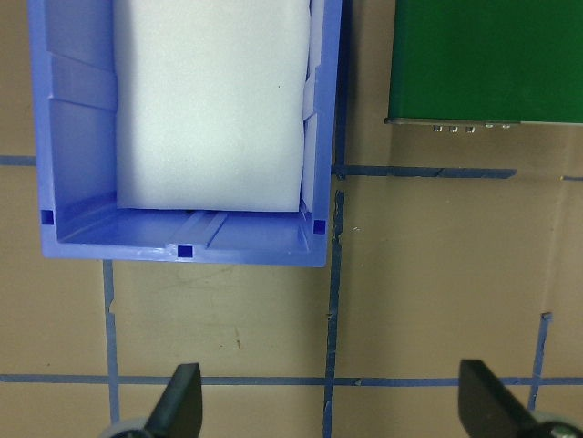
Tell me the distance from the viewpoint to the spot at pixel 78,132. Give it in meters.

0.322 meters, roughly.

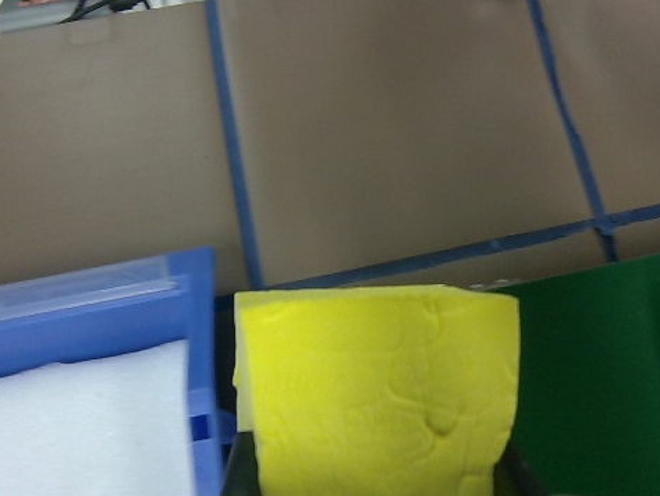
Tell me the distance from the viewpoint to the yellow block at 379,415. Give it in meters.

0.133 meters, roughly.

